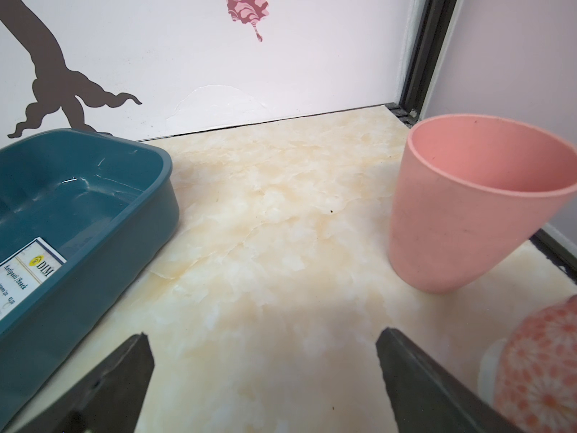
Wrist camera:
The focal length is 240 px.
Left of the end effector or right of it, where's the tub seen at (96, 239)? Left
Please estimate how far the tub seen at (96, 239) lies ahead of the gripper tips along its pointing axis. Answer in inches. 3.3in
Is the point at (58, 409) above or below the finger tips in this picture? Below
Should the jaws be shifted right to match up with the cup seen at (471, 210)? Yes
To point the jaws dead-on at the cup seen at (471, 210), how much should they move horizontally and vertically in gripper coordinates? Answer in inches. 4.5in to the right / 1.0in up
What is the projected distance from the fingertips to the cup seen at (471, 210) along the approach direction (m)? 0.059m
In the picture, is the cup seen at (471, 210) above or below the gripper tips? Above
